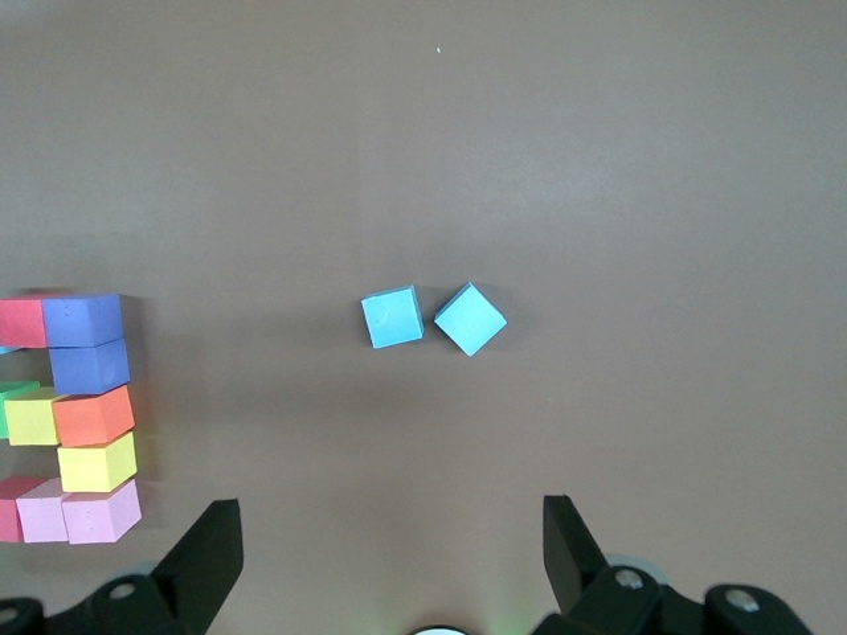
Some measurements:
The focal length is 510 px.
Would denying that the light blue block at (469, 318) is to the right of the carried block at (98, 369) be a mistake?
yes
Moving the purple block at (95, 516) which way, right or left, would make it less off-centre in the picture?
right
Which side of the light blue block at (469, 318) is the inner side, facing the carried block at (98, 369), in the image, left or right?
left
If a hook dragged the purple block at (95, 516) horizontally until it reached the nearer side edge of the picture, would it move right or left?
left
